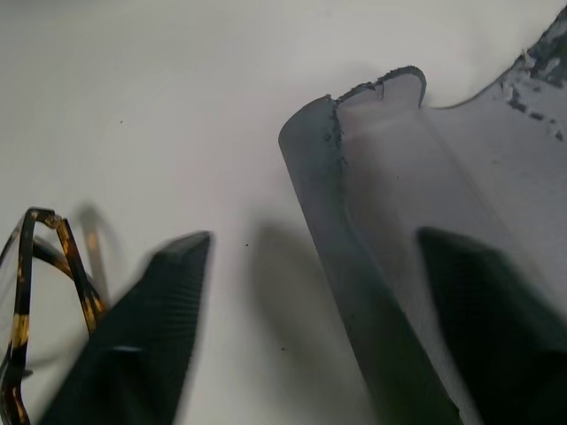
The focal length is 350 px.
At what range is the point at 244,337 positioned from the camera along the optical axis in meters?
0.117

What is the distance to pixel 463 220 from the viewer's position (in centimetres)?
12.3

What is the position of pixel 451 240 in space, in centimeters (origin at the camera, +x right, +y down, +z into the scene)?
(4.1, 0.7, 8.2)

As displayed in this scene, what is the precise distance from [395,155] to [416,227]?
0.030 m

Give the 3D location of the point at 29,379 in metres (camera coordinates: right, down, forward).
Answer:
(-0.088, 0.060, 0.122)

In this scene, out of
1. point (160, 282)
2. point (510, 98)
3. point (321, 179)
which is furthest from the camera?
point (510, 98)

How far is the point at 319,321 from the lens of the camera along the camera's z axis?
117mm

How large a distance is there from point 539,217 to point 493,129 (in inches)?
1.56

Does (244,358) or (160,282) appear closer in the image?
(160,282)

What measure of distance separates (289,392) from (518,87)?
0.155 meters

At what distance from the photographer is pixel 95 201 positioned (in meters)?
0.155

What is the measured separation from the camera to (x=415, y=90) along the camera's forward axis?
0.461 feet

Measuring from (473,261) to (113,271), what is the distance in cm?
12.5

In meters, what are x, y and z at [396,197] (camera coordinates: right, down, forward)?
(0.042, -0.005, 0.126)

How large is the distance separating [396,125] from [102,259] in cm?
13.0

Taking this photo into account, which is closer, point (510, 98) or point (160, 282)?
point (160, 282)

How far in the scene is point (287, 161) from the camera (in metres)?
0.114

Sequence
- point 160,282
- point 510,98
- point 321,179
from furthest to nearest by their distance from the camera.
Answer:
point 510,98
point 321,179
point 160,282

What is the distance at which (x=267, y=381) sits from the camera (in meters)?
0.111

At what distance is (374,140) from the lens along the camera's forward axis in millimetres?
137

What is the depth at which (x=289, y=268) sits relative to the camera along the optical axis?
12.6cm

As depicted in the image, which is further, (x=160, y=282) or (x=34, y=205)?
(x=34, y=205)

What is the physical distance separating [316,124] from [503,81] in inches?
3.98
